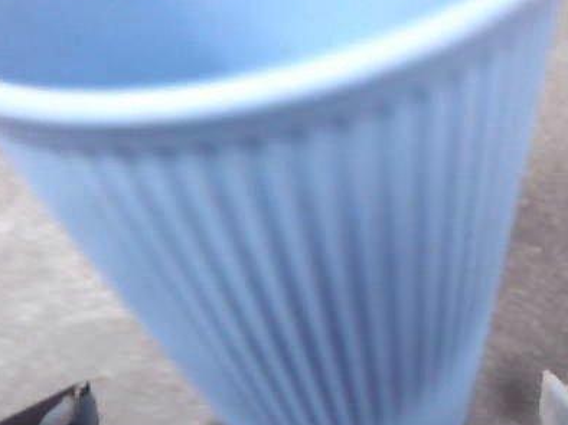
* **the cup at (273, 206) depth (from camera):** 7 cm.
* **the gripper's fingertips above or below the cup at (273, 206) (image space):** Below.
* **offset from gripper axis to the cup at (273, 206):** 1 cm left, then 5 cm up.
